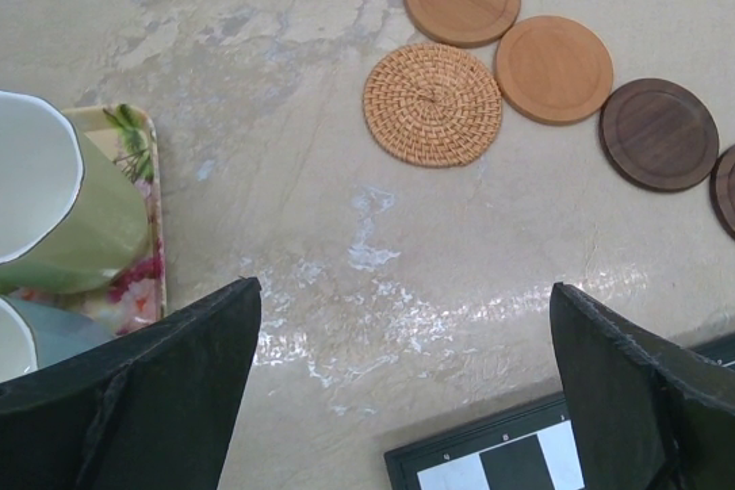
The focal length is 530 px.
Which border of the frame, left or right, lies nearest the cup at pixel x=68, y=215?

left

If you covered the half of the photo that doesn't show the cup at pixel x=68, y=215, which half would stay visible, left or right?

left

